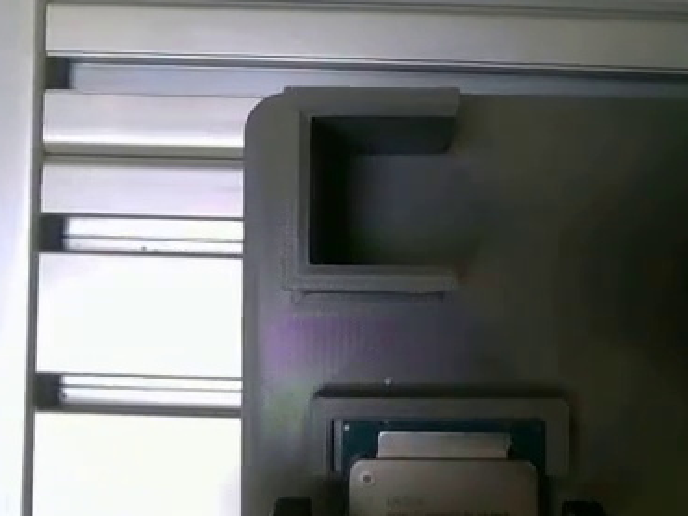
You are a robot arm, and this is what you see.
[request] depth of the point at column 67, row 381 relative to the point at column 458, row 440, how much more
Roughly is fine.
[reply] about 27 mm
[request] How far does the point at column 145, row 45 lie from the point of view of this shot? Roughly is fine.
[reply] about 188 mm
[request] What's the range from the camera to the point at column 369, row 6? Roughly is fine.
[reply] about 185 mm
